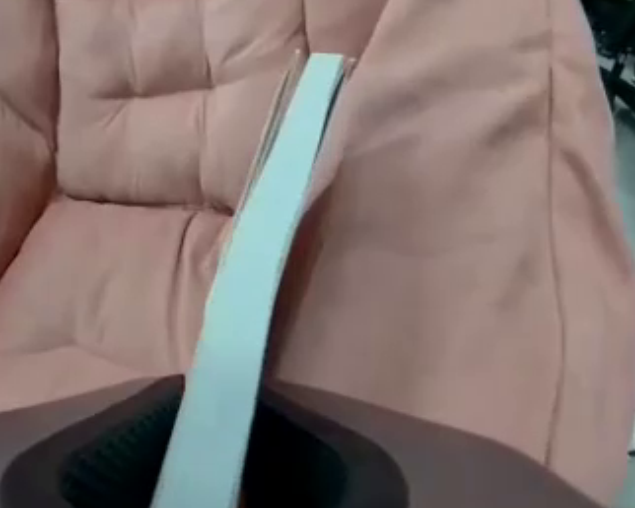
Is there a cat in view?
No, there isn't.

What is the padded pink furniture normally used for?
It is normally used for sitting on.

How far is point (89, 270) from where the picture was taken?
252 mm

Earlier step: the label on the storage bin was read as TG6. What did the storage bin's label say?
The storage bin's label said TG6.

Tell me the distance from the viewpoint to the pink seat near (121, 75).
262 mm

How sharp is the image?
The image is a bit soft, with little fine detail.

